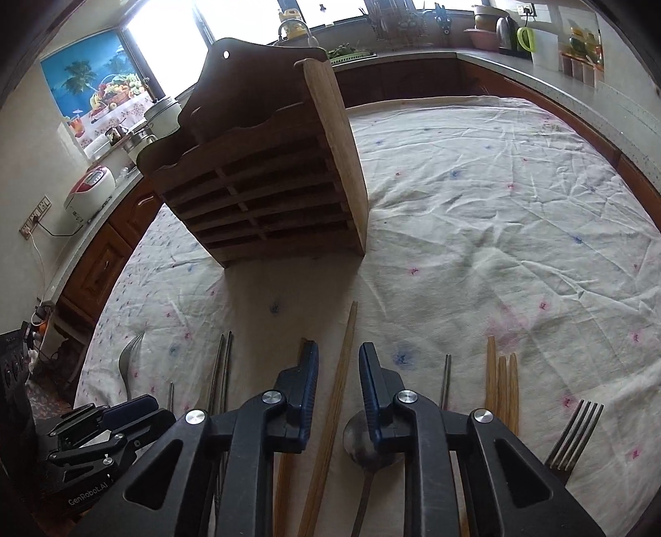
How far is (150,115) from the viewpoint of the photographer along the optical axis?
1.080m

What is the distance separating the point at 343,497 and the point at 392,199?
0.226 metres

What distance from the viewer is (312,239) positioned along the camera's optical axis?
18.4cm

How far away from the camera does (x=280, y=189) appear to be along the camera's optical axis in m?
0.149

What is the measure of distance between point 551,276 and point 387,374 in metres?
0.137

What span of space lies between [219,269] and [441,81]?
116.8cm

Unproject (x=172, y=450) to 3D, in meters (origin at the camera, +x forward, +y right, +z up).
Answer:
(0.052, -0.049, -0.050)

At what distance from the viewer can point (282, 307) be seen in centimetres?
18.1

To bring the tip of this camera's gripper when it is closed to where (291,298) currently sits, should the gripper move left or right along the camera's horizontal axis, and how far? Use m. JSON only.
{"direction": "left", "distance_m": 0.033}

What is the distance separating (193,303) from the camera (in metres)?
0.215

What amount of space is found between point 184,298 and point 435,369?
0.232 meters

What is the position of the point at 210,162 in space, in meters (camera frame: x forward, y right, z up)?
(0.134, -0.080, 0.076)

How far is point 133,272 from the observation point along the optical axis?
313 mm

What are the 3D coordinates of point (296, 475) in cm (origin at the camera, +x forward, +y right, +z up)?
(11.0, -2.2, -10.6)

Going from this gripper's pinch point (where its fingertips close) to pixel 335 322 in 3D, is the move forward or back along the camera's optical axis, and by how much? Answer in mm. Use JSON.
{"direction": "forward", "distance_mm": 32}

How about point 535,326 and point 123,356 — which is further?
point 123,356

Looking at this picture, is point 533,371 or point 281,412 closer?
point 281,412

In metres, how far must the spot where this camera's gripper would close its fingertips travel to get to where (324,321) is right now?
0.038

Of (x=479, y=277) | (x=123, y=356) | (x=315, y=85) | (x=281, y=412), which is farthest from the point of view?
(x=123, y=356)

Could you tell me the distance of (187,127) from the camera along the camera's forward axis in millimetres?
162

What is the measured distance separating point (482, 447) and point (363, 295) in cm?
12.3

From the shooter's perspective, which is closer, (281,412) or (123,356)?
(281,412)

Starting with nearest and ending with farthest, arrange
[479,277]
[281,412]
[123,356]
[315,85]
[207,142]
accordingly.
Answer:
[281,412] < [315,85] < [207,142] < [479,277] < [123,356]

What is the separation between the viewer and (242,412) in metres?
0.072

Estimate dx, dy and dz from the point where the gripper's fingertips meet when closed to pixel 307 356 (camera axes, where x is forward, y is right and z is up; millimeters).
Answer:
(-19, -14, 4)

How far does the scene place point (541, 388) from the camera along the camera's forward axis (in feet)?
0.314

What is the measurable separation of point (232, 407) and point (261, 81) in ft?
0.748
